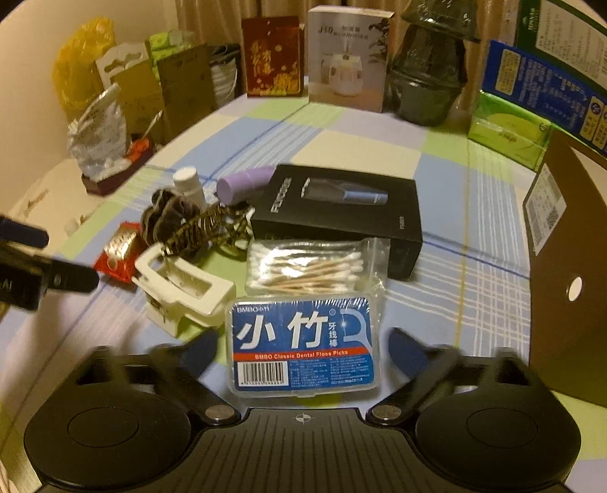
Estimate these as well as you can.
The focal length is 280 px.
From the viewpoint of this photo, the surface at column 502, row 110 is 30.9 centimetres away.
Measured from the camera, the surface at column 202, row 279 is 18.4 centimetres away.
Measured from the camera, the farther of the surface at column 454, row 148 and the surface at column 321, row 258 is the surface at column 454, row 148.
Between the surface at column 329, row 83 and the surface at column 515, row 99, the one that lies farther from the camera is the surface at column 329, row 83.
The distance between the lens and the surface at column 198, row 188 is 25.1 centimetres.
A straight line from the surface at column 198, row 188 to the surface at column 515, row 99 would be 46.1 centimetres long.
